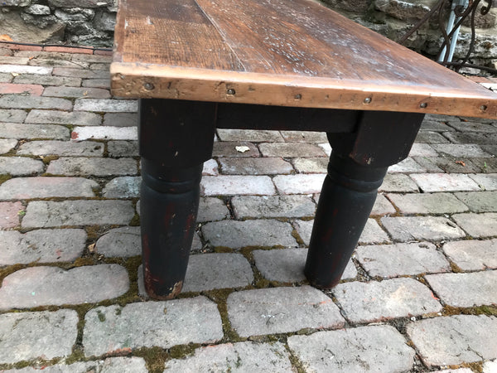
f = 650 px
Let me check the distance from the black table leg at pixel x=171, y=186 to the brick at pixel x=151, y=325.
~245 mm

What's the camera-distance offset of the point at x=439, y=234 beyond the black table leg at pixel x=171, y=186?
~433 mm

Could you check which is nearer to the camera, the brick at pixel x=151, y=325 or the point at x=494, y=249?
The brick at pixel x=151, y=325

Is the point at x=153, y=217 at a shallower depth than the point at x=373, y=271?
Yes

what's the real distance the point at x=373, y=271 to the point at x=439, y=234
~234 mm

